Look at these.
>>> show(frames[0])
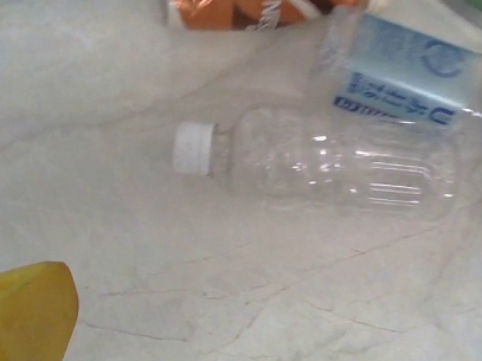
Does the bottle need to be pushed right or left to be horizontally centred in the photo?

left

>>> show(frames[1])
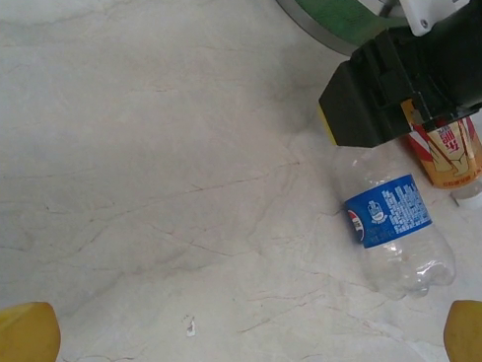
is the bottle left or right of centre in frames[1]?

right

